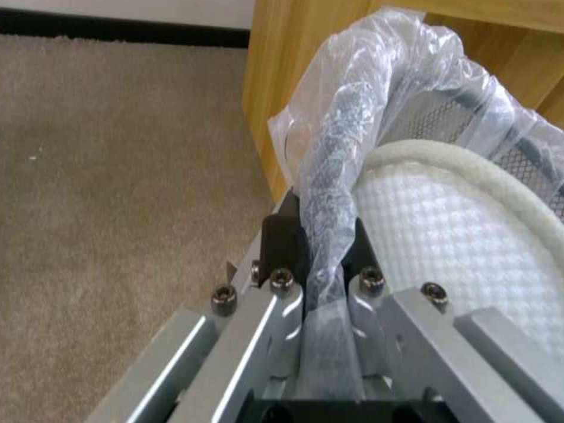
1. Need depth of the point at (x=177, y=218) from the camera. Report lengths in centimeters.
53.8 centimeters, roughly.
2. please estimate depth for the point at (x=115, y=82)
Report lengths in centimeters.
The depth is 68.2 centimeters.
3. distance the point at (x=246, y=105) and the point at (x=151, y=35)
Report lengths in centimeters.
Looks like 32.2 centimeters.
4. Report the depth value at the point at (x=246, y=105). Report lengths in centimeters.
About 72.6 centimeters.
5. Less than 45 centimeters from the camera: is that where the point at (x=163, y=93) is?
no
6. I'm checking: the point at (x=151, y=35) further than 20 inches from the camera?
yes
